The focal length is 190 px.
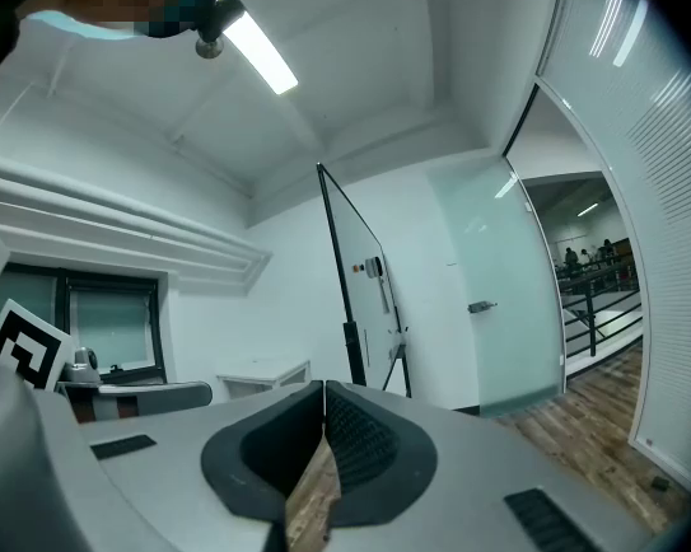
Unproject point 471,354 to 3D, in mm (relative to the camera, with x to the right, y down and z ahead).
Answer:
(1086, 646, 1436)

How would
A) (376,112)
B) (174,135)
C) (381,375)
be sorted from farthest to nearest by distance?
1. (376,112)
2. (174,135)
3. (381,375)

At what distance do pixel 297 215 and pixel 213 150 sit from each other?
4.527 ft

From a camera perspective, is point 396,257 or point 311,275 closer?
point 396,257

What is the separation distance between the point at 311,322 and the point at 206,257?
1369 millimetres

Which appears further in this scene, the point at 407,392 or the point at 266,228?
the point at 266,228

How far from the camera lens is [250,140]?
193.0 centimetres

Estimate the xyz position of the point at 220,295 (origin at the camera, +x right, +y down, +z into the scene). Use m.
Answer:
(-1.409, 0.215, 1.905)

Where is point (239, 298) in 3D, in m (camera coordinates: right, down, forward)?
(-1.311, 0.271, 2.166)

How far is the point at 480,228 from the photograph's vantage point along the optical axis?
60.21 inches

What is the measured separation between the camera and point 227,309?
194.5 cm

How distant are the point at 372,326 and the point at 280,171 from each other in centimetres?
265.2

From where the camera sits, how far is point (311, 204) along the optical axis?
2169 millimetres

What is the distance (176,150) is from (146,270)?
4.558 ft

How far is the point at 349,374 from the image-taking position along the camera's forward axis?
1774mm

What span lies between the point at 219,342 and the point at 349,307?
1.90 meters

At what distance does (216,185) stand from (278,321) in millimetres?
1926

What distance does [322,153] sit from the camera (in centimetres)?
231.1

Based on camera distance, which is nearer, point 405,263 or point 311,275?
point 405,263

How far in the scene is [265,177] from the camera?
8.423ft

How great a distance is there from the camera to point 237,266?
2.22 metres

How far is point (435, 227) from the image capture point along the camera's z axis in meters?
1.67

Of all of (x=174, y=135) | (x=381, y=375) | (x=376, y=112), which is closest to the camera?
(x=381, y=375)
